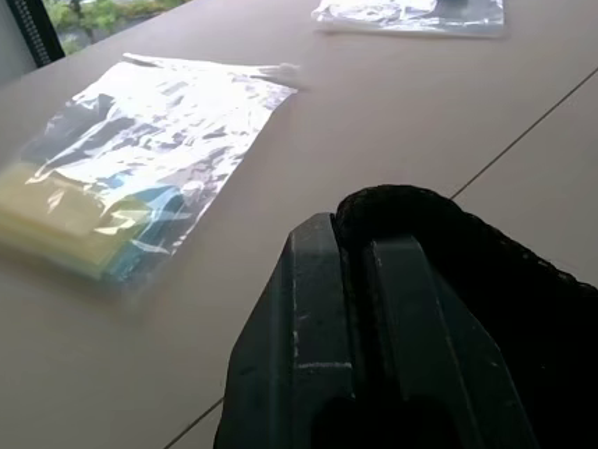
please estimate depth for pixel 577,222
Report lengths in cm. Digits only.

30.5

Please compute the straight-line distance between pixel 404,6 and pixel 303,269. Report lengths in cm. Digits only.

49.0

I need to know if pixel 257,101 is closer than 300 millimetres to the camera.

No.

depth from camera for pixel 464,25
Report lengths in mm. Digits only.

470

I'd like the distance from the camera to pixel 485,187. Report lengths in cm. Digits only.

33.2

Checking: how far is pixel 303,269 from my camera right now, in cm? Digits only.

7.6

